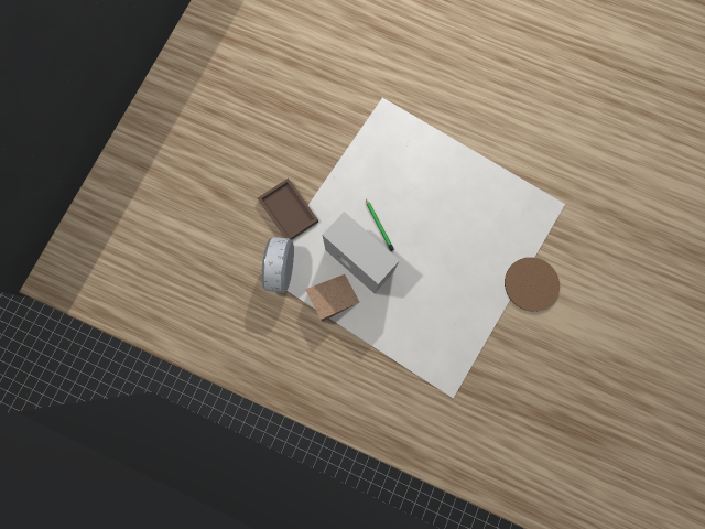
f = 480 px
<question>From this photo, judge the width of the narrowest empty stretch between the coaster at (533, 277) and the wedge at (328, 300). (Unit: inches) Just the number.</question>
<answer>9.5</answer>
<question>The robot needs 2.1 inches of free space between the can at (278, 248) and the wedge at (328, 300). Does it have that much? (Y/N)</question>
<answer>N.</answer>
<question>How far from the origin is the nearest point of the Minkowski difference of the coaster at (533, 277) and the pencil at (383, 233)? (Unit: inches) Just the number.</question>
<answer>7.4</answer>
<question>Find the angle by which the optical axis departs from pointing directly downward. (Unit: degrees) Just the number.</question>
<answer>12</answer>
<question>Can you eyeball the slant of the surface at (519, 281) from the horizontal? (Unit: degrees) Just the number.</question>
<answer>0</answer>
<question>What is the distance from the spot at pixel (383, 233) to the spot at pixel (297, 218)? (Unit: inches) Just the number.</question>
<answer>5.7</answer>
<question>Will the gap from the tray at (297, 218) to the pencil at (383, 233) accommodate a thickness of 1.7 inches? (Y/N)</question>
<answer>Y.</answer>
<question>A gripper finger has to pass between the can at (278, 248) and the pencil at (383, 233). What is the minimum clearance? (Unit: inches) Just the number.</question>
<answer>5.6</answer>
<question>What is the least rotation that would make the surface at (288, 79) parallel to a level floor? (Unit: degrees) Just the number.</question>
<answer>0</answer>
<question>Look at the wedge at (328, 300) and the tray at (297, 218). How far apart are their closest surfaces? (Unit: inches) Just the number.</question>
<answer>3.6</answer>
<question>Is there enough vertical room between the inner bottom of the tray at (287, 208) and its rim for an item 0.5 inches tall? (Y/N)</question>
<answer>N.</answer>
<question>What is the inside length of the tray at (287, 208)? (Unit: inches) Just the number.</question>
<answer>3.1</answer>
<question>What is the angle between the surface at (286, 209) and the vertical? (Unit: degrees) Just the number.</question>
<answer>90</answer>
